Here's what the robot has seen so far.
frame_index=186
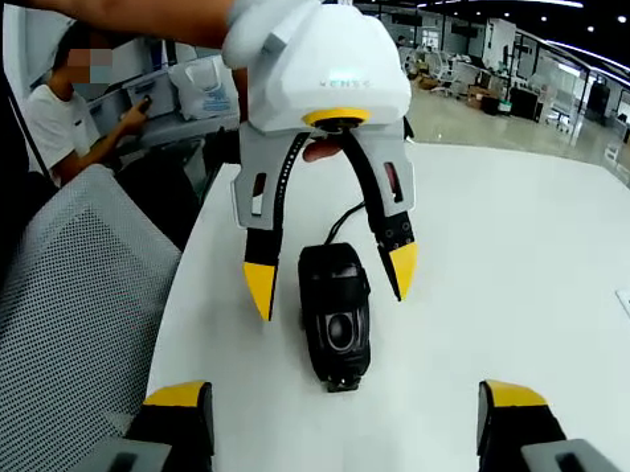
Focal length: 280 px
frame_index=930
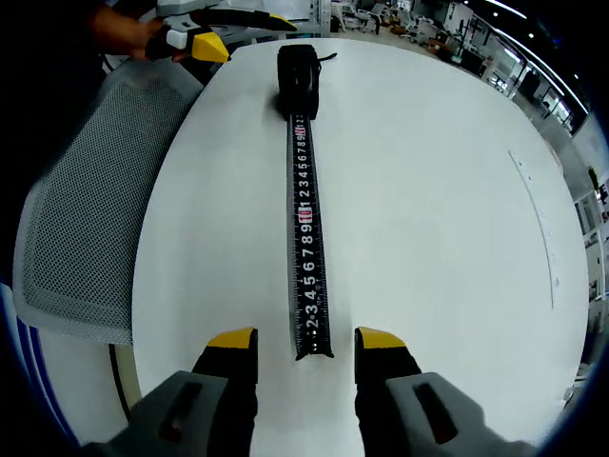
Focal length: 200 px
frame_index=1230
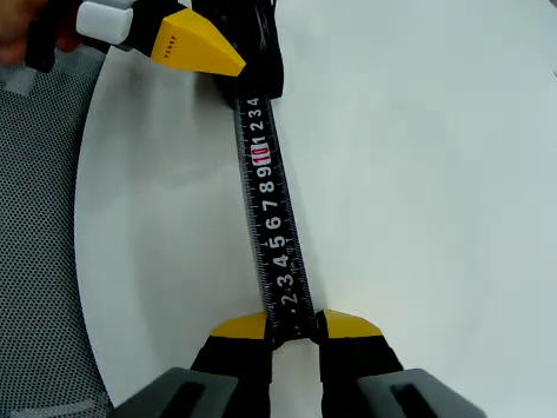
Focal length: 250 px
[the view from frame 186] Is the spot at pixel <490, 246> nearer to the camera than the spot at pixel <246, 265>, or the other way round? The spot at pixel <246, 265>
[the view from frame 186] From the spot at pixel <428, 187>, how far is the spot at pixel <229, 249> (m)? 0.304 m
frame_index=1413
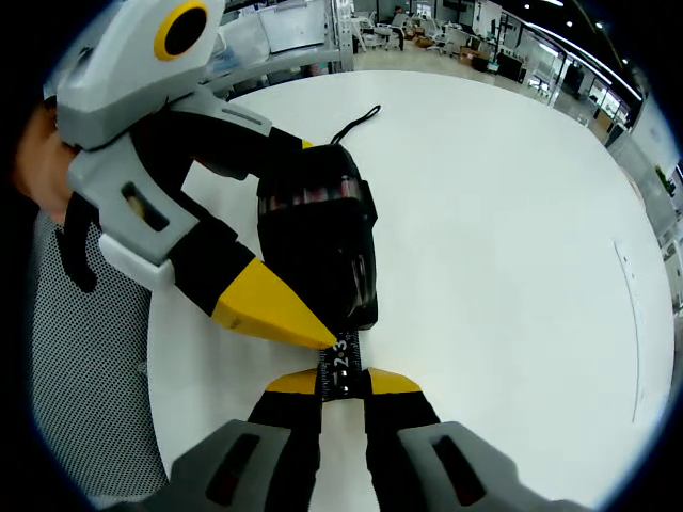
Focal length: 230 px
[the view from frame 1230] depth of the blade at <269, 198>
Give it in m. 0.128 m
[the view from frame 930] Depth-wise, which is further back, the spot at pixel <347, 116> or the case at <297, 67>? The spot at pixel <347, 116>
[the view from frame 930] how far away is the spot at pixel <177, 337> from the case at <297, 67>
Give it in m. 0.282 m
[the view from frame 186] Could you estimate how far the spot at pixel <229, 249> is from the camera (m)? 0.327 m
